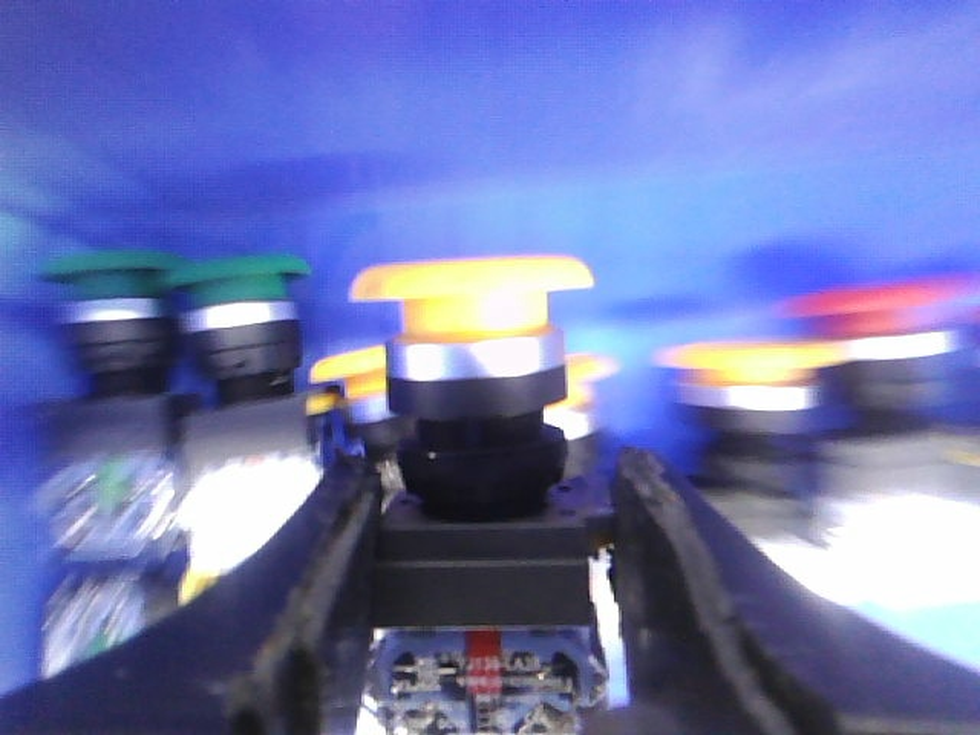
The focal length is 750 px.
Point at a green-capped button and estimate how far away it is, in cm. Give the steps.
Pixel: (247, 276)
Edges: (171, 286), (308, 273)
Apparent size = sqrt((308 - 171)^2 + (286 - 273)^2) = 138 px
True size ≈ 3.7 cm
Distance from the camera = focal length * true size / apparent size = 750 * 3.7 / 138 = 20.1 cm
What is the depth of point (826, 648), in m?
0.065
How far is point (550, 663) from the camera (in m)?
0.109
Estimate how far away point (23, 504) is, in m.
0.198
